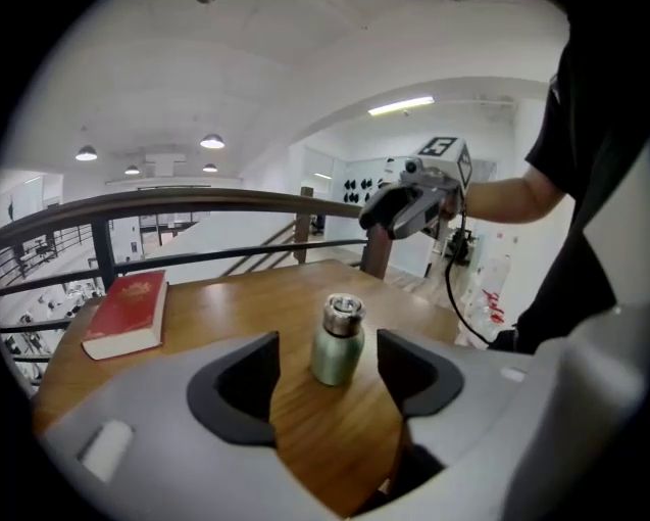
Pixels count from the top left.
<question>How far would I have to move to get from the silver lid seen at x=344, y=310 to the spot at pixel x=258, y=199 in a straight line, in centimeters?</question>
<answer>Around 51.8 centimeters.</answer>
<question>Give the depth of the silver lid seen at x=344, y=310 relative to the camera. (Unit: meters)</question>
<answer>Depth: 0.168 meters.</answer>
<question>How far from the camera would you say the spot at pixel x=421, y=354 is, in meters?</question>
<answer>0.064 meters, roughly.</answer>
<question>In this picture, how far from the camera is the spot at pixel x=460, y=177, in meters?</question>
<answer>It's roughly 0.145 meters from the lens.</answer>
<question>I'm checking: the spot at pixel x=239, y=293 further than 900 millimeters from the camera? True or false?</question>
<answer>false</answer>
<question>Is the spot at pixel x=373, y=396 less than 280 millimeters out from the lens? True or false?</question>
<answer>true</answer>
